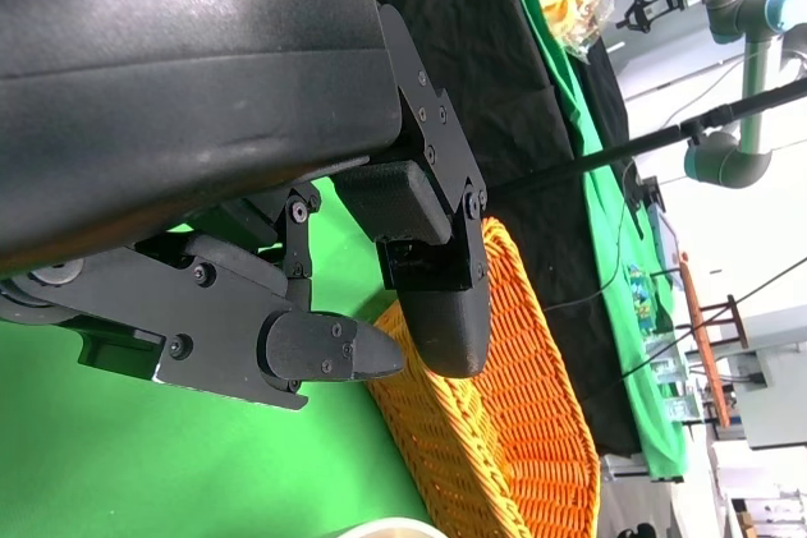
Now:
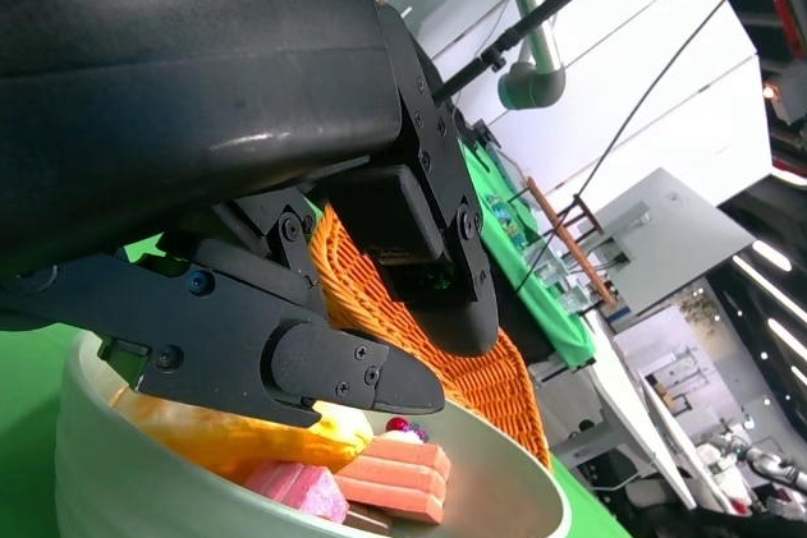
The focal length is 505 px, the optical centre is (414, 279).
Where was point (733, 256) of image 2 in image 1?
out of view
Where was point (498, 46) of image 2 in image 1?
[704, 120]
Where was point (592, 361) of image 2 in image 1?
[679, 479]
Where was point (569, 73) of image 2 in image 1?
[775, 158]
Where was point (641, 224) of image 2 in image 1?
[797, 350]
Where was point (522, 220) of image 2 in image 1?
[659, 300]
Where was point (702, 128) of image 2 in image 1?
out of view
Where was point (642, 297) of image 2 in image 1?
[765, 432]
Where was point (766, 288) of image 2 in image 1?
out of view
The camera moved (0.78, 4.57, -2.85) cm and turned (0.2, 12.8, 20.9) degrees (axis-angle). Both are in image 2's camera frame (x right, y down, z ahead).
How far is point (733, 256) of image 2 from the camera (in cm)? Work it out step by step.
Same point in image 1: out of view, so can't triangulate
Estimated depth ≈ 130.3 cm
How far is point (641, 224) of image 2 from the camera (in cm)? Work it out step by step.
Same point in image 1: (797, 350)
Lens distortion: too large to triangulate
Estimated depth ≈ 156.1 cm
